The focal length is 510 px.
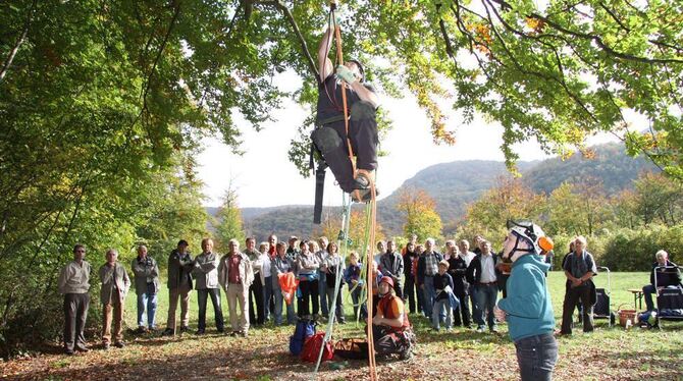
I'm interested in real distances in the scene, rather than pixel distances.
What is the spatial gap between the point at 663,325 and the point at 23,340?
40.5 feet

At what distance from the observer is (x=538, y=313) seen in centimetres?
407

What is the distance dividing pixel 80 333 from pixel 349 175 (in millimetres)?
7735

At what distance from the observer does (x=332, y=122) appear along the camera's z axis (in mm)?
4367

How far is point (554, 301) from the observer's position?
14.7m

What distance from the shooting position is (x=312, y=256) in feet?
37.9

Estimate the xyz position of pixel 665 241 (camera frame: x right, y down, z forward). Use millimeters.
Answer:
(18049, 2871, 28250)

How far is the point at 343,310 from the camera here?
11547mm

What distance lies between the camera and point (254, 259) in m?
11.5

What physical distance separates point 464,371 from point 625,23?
505 centimetres

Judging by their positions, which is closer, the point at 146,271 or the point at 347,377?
the point at 347,377

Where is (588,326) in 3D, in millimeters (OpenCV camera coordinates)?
(4701, 2588, 9633)

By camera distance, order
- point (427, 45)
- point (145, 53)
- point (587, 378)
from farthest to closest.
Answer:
point (427, 45), point (145, 53), point (587, 378)

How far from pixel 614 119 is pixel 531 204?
171 feet

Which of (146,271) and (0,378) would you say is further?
(146,271)

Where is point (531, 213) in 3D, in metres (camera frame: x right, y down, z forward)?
(21.10, 2.55, 56.22)

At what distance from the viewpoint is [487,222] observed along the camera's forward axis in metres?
52.9

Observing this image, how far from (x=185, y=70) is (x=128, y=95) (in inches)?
73.9

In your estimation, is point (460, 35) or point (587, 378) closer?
point (587, 378)

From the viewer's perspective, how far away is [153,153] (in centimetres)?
872

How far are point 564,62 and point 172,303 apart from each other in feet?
28.9

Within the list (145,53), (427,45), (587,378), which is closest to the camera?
(587,378)

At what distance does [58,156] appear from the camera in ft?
30.2
